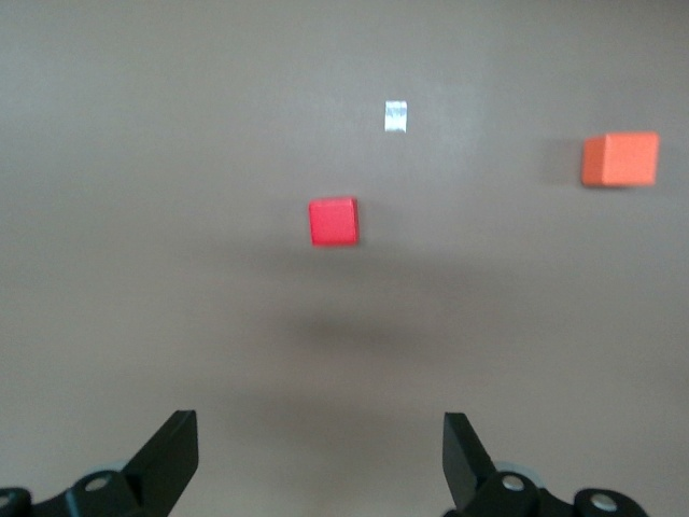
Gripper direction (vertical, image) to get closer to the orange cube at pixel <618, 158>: up.
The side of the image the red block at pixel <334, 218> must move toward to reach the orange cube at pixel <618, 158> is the right.
